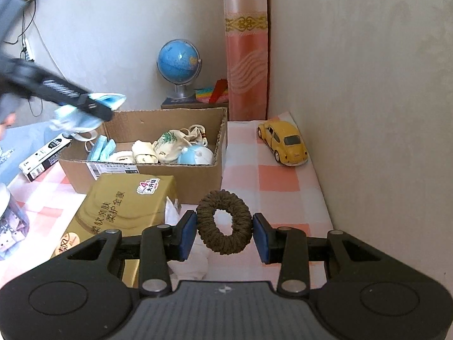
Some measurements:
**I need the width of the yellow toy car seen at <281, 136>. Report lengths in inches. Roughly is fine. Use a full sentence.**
The yellow toy car seen at <281, 136> has a width of 2in.

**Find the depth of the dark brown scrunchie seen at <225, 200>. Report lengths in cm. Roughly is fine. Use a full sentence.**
Relative to the camera, the dark brown scrunchie seen at <225, 200> sits at a depth of 14cm.

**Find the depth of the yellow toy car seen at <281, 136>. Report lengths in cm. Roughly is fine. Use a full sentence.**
In this image, the depth of the yellow toy car seen at <281, 136> is roughly 34cm.

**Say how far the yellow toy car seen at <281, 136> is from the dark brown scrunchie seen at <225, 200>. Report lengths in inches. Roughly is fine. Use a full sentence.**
The estimated distance from the dark brown scrunchie seen at <225, 200> to the yellow toy car seen at <281, 136> is 9in.

